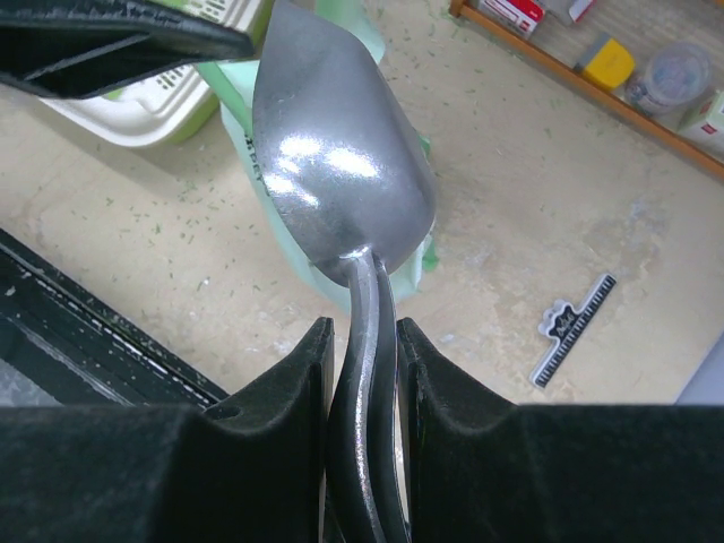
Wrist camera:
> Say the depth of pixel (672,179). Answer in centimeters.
49.7 centimeters.
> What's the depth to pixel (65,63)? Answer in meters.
0.152 meters.
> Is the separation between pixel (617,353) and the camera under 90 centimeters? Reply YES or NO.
YES.
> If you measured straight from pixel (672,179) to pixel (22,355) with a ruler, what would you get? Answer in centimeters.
81.4 centimeters.
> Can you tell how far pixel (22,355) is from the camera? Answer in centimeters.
55.6 centimeters.
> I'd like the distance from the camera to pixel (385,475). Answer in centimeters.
10.3 centimeters.
